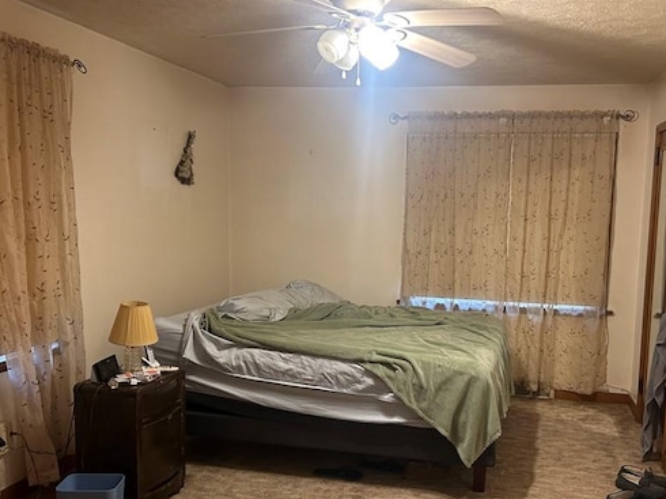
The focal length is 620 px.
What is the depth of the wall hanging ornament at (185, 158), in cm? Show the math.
Opposite edges: (189, 130), (187, 186)
Physical size ≈ 39.9 cm
Apparent size = √((189 − 187)² + (186 − 130)²) = 56 px
Depth = focal length × physical size / apparent size = 620 × 39.9 / 56 = 441.8 cm
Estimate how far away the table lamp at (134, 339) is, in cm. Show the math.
Opposite edges: (133, 300), (133, 373)
Physical size ≈ 34.5 cm
Apparent size = 373 − 300 = 73 px
Depth = focal length × physical size / apparent size = 620 × 34.5 / 73 = 293.0 cm
